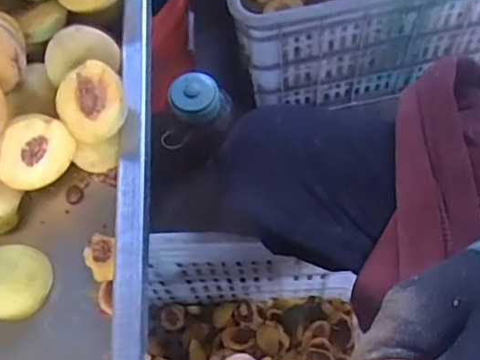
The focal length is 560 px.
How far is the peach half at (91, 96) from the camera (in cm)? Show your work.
Edges: (91, 59), (91, 144)
Physical span ≈ 6.9 cm
Span in the image = 144 - 59 = 85 px
Depth = focal length · physical span / span in the image = 560 · 6.9 / 85 = 45.5 cm
